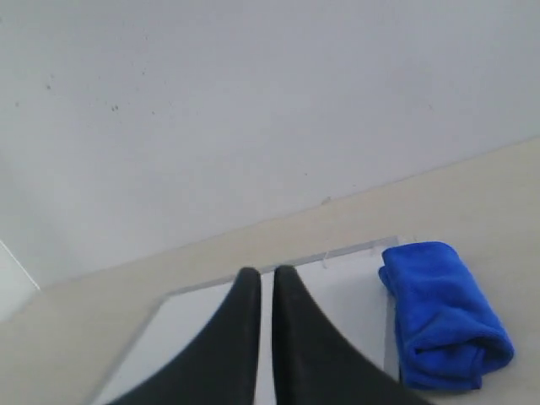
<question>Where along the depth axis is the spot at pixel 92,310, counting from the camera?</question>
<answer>82.6 centimeters</answer>
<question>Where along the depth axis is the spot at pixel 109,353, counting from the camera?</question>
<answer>64.2 centimeters</answer>
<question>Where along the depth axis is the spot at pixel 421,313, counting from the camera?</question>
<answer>38.1 centimeters</answer>
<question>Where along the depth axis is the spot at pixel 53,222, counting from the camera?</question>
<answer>96.1 centimeters</answer>
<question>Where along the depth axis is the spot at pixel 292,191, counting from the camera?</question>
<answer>75.6 centimeters</answer>
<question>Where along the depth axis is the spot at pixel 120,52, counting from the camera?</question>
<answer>71.6 centimeters</answer>
